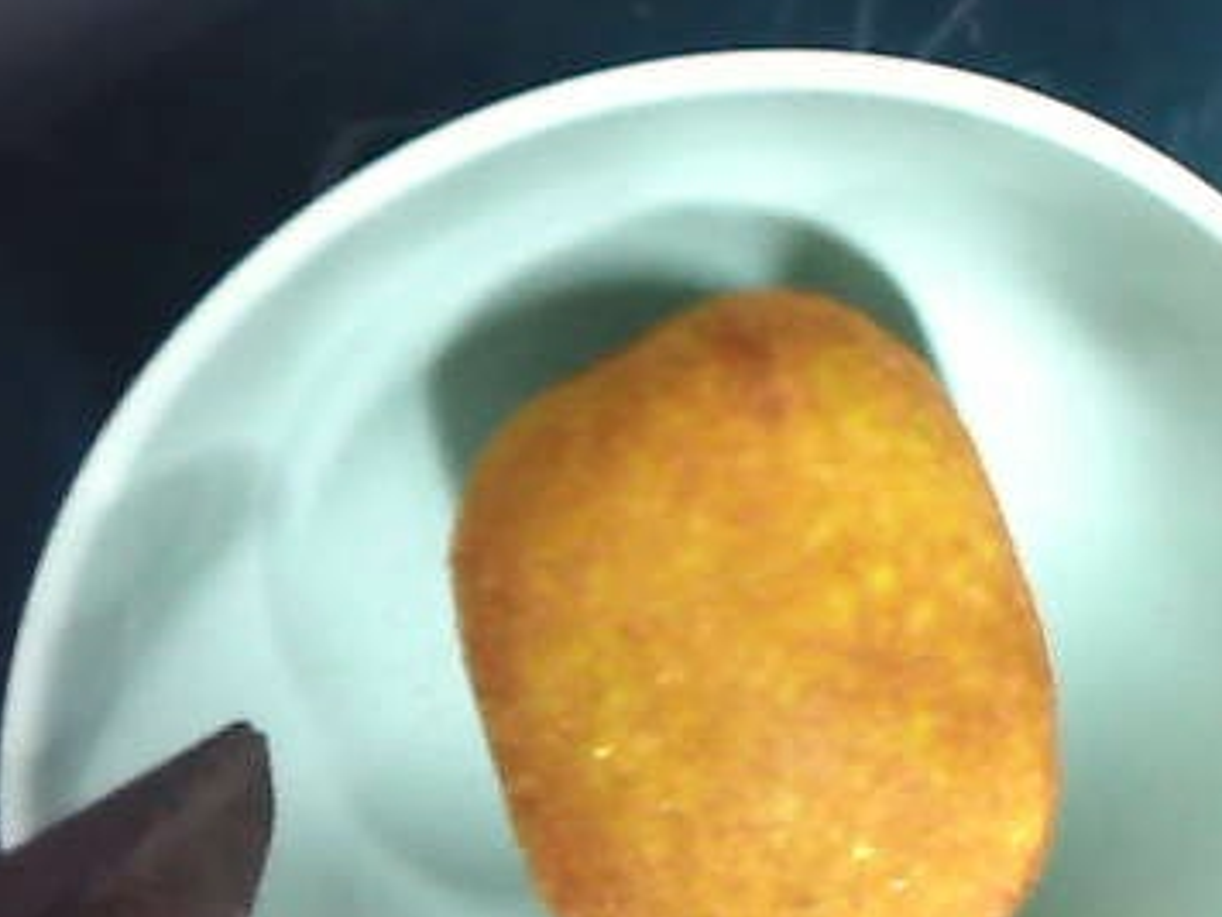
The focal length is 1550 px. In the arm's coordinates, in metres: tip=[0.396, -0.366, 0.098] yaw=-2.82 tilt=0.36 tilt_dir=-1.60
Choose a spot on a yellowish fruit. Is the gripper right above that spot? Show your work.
Yellowish fruit: pixel (750, 657)
Where the gripper would land: (803, 704)
Error right in the image ≈ -0.005 m
Error up in the image ≈ 0.004 m
Image right, in the arm's axes = (cos(yaw), sin(yaw)) = (cos(-2.82), sin(-2.82)) = (-0.949, -0.316)
Image up, in the arm's axes = (-sin(yaw), cos(yaw)) = (0.316, -0.949)
Move = error right × image right + error up × image up = -0.005 × (-0.949, -0.316) + 0.004 × (0.316, -0.949) = (0.006, -0.002) m
Goal = tip + move = (0.396, -0.366) + (0.006, -0.002) = (0.402, -0.368) m
Length of the move = √(0.006² + (-0.002)²) = 0.006 m
Lined up (within 0.02 m)? 0.006 < 0.02, so yes
